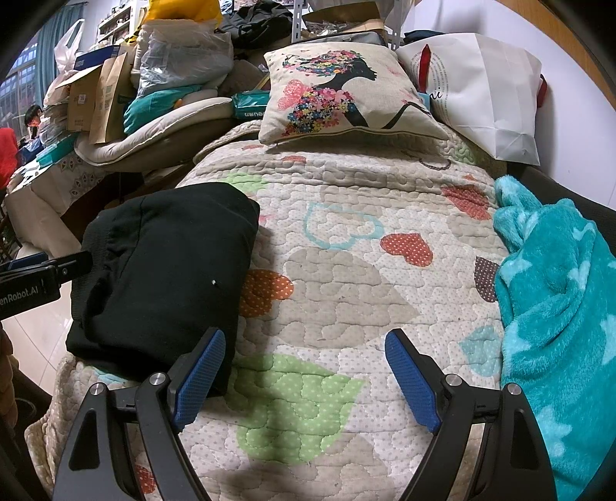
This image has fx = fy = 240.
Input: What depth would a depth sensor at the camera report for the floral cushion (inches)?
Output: 14.2 inches
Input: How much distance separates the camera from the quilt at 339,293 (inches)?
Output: 8.3 inches
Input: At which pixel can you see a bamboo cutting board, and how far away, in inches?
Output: The camera can't see the bamboo cutting board from here.
